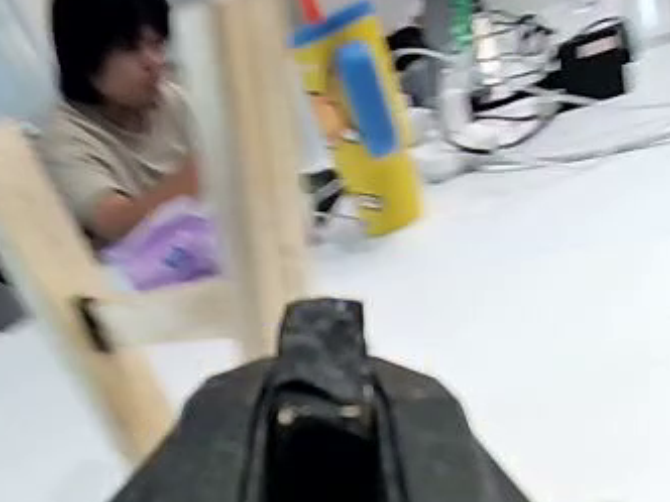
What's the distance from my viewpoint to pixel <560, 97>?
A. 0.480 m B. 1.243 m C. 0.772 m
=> C
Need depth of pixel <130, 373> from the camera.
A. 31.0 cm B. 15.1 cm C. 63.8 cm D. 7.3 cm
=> A
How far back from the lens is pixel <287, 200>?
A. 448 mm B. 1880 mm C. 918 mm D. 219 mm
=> D
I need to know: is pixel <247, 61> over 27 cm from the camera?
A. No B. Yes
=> A
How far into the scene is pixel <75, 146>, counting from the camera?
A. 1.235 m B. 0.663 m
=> A
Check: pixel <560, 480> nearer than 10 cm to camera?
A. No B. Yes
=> A
